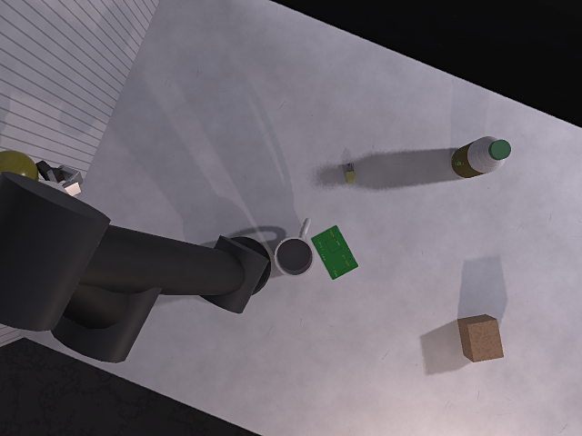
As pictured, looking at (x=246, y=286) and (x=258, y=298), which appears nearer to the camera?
(x=246, y=286)

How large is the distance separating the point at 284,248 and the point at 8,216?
0.69 meters

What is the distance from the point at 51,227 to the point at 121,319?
7.65 inches

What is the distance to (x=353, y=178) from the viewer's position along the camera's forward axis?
1.04 meters

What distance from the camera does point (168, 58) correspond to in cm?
106.0

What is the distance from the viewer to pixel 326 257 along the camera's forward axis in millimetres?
1053

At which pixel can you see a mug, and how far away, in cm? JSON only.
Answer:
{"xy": [295, 253], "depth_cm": 105.0}

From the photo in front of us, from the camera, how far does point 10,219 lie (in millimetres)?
387

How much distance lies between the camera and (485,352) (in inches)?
39.05

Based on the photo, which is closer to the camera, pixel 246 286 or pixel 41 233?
pixel 41 233

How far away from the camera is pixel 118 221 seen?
1.05 m

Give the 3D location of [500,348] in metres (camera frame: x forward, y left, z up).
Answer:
(0.992, -0.359, -0.224)

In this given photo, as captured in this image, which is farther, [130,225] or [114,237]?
[130,225]

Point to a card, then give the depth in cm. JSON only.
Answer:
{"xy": [335, 252], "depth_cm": 105.3}

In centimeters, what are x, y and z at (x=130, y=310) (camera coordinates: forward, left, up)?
(56.6, 15.7, -9.0)

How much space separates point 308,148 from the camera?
1.06m

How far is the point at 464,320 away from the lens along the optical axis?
1.03 m

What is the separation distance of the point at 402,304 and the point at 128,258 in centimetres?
65.8

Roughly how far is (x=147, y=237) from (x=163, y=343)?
1.761 ft
